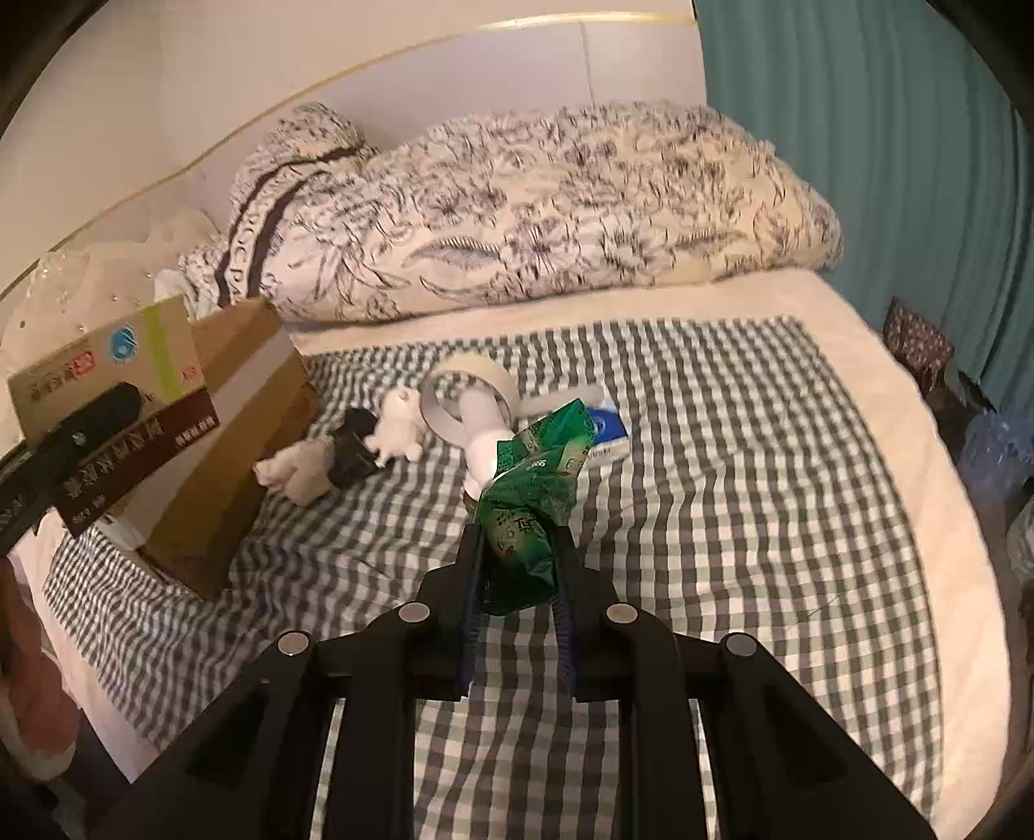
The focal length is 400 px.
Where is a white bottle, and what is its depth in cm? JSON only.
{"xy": [482, 433], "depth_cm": 30.2}
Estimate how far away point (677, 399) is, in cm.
33.8
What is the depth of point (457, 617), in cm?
7.5
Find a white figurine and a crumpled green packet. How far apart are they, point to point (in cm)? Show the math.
White figurine: pixel (398, 427), depth ≈ 34.9 cm
Crumpled green packet: pixel (537, 479), depth ≈ 12.2 cm
Gap across the image ≈ 11.4 cm
Depth gap = 34.9 - 12.2 = 22.7 cm
Straight-line distance = √(gap across the image² + depth gap²) = √(11.4² + 22.7²) = 25.4 cm
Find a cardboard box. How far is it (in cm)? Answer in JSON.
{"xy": [246, 453], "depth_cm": 31.4}
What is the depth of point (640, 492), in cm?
28.4
